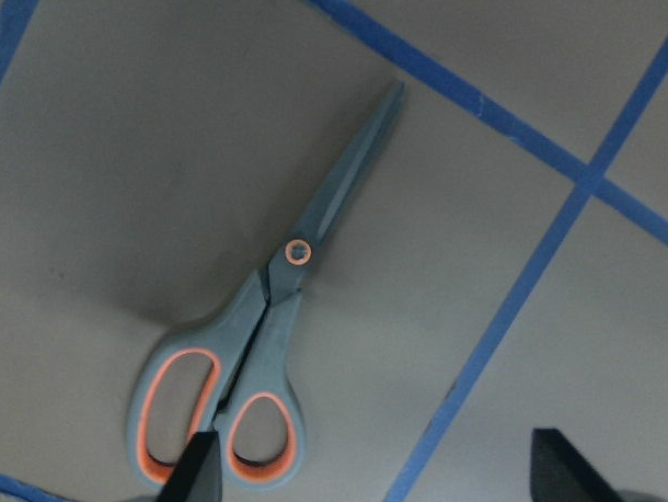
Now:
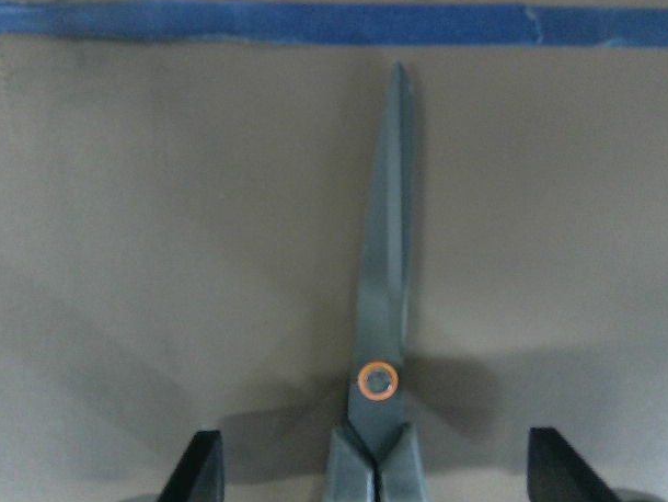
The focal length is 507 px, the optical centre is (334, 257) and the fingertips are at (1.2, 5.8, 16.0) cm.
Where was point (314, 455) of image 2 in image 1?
[236, 277]
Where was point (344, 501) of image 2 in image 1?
[241, 312]
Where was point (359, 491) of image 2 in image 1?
[253, 311]
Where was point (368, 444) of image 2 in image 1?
[272, 286]
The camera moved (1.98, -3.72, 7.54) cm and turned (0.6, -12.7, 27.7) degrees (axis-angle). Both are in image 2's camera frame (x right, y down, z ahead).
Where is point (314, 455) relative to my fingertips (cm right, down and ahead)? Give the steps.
In image 1: (236, 277)
Lens distortion: small
Corrected for the turn = (236, 277) rotated by (-0.6, 12.7, -27.7) degrees = (367, 298)
Shift in y = 298 - 455 = -157 px
Pixels from centre = 298 - 257 = 41 px
Depth = (focal length × move down - pixels from centre × move ahead) / shift = (507 × (-3.72) - 41 × 7.54) / (-157) = (-1886.04 - 309.14) / (-157) = -2195.18 / (-157) = 14.0 cm
Right of the camera = (x - centre x) × depth / focal length = (314 - 334) × 14.0 / 507 = -0.6 cm
Down from the camera = (y - centre y) × depth / focal length = (455 - 257) × 14.0 / 507 = 5.5 cm
From the fingertips = (right, down, depth) - fingertips = (-0.6, 5.5, 14.0) - (1.2, 5.8, 16.0) = (-1.8, -0.3, -2.0) cm
Between the fingers? yes
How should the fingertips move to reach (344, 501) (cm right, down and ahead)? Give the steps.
In image 1: (241, 312)
Lens distortion: small
Corrected for the turn = (241, 312) rotated by (-0.6, 12.7, -27.7) degrees = (387, 327)
Shift in y = 327 - 501 = -174 px
Pixels from centre = 327 - 257 = 70 px
Depth = (focal length × move down - pixels from centre × move ahead) / shift = (507 × (-3.72) - 70 × 7.54) / (-174) = (-1886.04 - 527.8) / (-174) = -2413.84 / (-174) = 13.9 cm
Right of the camera = (x - centre x) × depth / focal length = (344 - 334) × 13.9 / 507 = 0.3 cm
Down from the camera = (y - centre y) × depth / focal length = (501 - 257) × 13.9 / 507 = 6.7 cm
From the fingertips = (right, down, depth) - fingertips = (0.3, 6.7, 13.9) - (1.2, 5.8, 16.0) = (-0.9, 0.9, -2.1) cm
Between the fingers? yes
